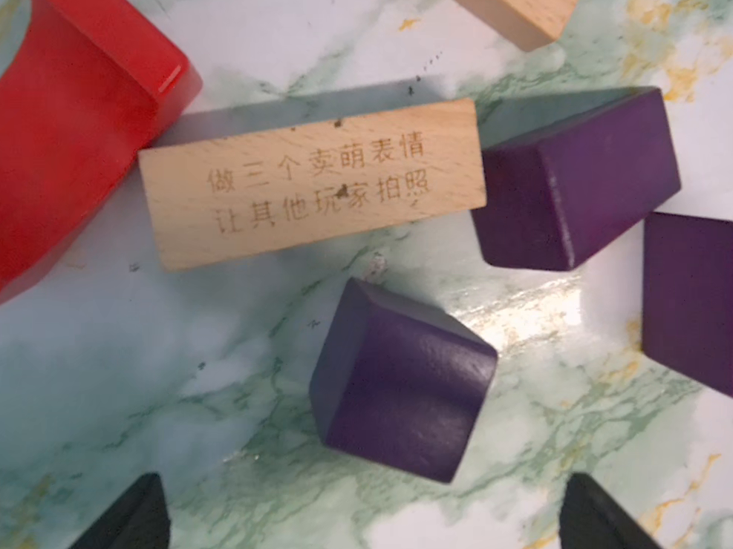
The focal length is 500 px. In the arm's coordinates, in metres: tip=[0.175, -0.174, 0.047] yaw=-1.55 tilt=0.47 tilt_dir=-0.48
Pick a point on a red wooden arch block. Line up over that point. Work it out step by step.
Red wooden arch block: pixel (12, 139)
Going straight down, the gripper lands at: (338, 457)
Error right in the picture ~ -0.065 m
Error up in the picture ~ 0.064 m
Picture right, in the arm's axes = (cos(yaw), sin(yaw)) = (cos(-1.55), sin(-1.55)) = (0.021, -1.000)
Picture up, in the arm's axes = (-sin(yaw), cos(yaw)) = (1.000, 0.021)
Move = error right * picture right + error up * picture up = -0.065 * (0.021, -1.000) + 0.064 * (1.000, 0.021) = (0.063, 0.066) m
New position = tip + move = (0.175, -0.174) + (0.063, 0.066) = (0.238, -0.108) m
Length of the move = sqrt(0.063**2 + 0.066**2) = 0.091 m
Already lined up (within 0.02 m)? 0.091 >= 0.02, so no
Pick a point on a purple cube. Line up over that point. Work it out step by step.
Purple cube: pixel (395, 377)
Going straight down, the gripper lands at: (338, 457)
Error right in the picture ~ 0.012 m
Error up in the picture ~ 0.016 m
Picture right, in the arm's axes = (cos(yaw), sin(yaw)) = (cos(-1.55), sin(-1.55)) = (0.021, -1.000)
Picture up, in the arm's axes = (-sin(yaw), cos(yaw)) = (1.000, 0.021)
Move = error right * picture right + error up * picture up = 0.012 * (0.021, -1.000) + 0.016 * (1.000, 0.021) = (0.016, -0.012) m
New position = tip + move = (0.175, -0.174) + (0.016, -0.012) = (0.191, -0.186) m
Length of the move = sqrt(0.016**2 + (-0.012)**2) = 0.02000 m
Already lined up (within 0.02 m)? 0.02000 >= 0.02, so no
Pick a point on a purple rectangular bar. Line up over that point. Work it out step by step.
Purple rectangular bar: pixel (573, 176)
Going straight down, the gripper lands at: (338, 457)
Error right in the picture ~ 0.056 m
Error up in the picture ~ 0.058 m
Picture right, in the arm's axes = (cos(yaw), sin(yaw)) = (cos(-1.55), sin(-1.55)) = (0.021, -1.000)
Picture up, in the arm's axes = (-sin(yaw), cos(yaw)) = (1.000, 0.021)
Move = error right * picture right + error up * picture up = 0.056 * (0.021, -1.000) + 0.058 * (1.000, 0.021) = (0.059, -0.055) m
New position = tip + move = (0.175, -0.174) + (0.059, -0.055) = (0.234, -0.229) m
Length of the move = sqrt(0.059**2 + (-0.055)**2) = 0.081 m
Already lined up (within 0.02 m)? 0.081 >= 0.02, so no
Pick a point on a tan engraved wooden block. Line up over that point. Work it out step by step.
Tan engraved wooden block: pixel (313, 180)
Going straight down, the gripper lands at: (338, 457)
Error right in the picture ~ -0.005 m
Error up in the picture ~ 0.057 m
Picture right, in the arm's axes = (cos(yaw), sin(yaw)) = (cos(-1.55), sin(-1.55)) = (0.021, -1.000)
Picture up, in the arm's axes = (-sin(yaw), cos(yaw)) = (1.000, 0.021)
Move = error right * picture right + error up * picture up = -0.005 * (0.021, -1.000) + 0.057 * (1.000, 0.021) = (0.057, 0.006) m
New position = tip + move = (0.175, -0.174) + (0.057, 0.006) = (0.232, -0.168) m
Length of the move = sqrt(0.057**2 + 0.006**2) = 0.057 m
Already lined up (within 0.02 m)? 0.057 >= 0.02, so no
